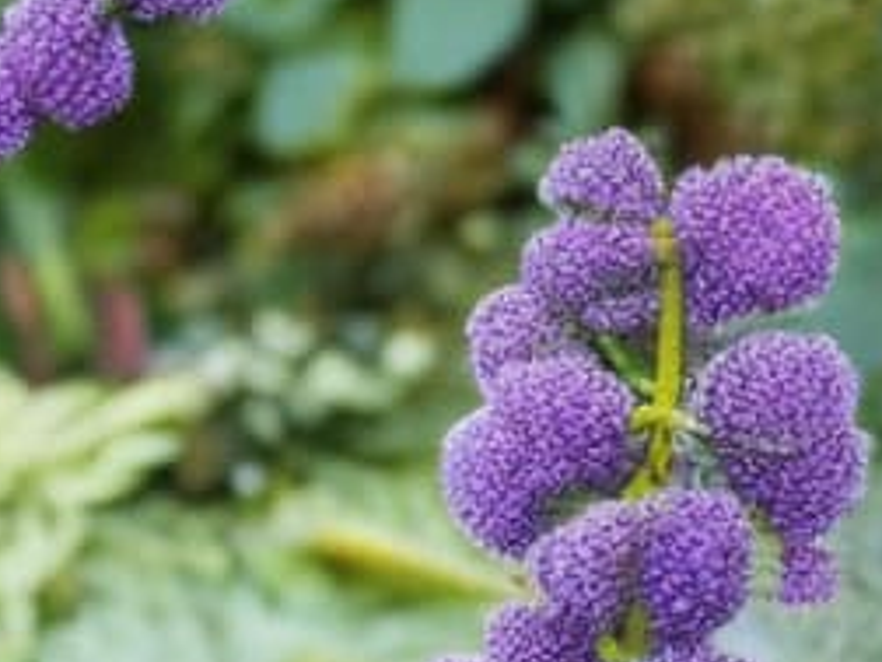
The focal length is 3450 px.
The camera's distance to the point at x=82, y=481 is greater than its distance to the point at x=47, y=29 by 271 millimetres.
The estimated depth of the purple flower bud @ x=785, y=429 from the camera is 424 millimetres.
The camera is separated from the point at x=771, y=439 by 426 millimetres.
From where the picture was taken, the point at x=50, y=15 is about 433 millimetres away.
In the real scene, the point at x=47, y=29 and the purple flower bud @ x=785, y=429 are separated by 105 millimetres, point to point.
